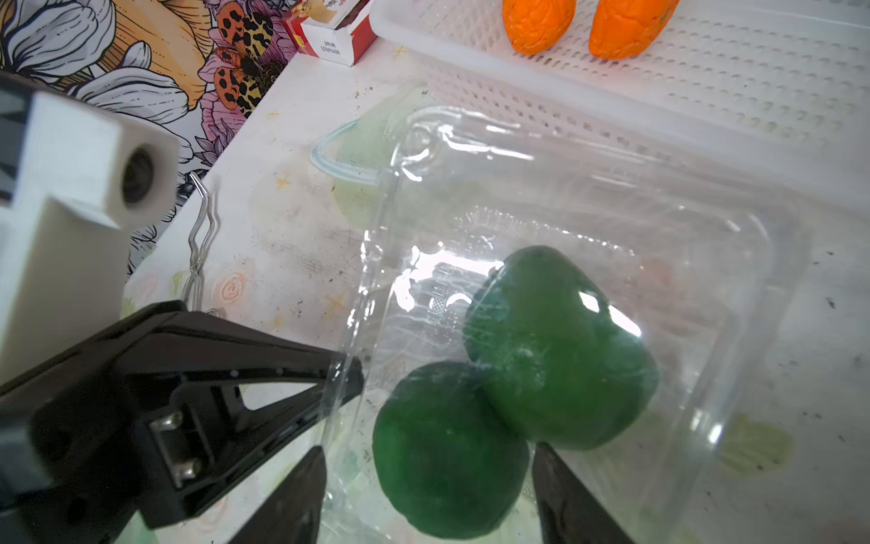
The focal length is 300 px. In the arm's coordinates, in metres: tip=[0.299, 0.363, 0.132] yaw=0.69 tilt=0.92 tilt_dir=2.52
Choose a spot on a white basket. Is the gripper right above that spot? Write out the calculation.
White basket: pixel (707, 85)
Going straight down, the gripper lands at: (447, 452)
Gap right in the image ≈ 0.191 m
Gap up in the image ≈ 0.242 m
Image right, in the arm's axes = (cos(yaw), sin(yaw)) = (cos(0.69), sin(0.69)) = (0.771, 0.637)
Image up, in the arm's axes = (-sin(yaw), cos(yaw)) = (-0.637, 0.771)
Move = gap right · image right + gap up · image up = 0.191 · (0.771, 0.637) + 0.242 · (-0.637, 0.771) = (-0.007, 0.308) m
Goal = tip + move = (0.299, 0.363) + (-0.007, 0.308) = (0.292, 0.671) m
Length of the move = √((-0.007)² + 0.308²) = 0.308 m
Lined up (within 0.02 m)? 0.308 ≥ 0.02, so no
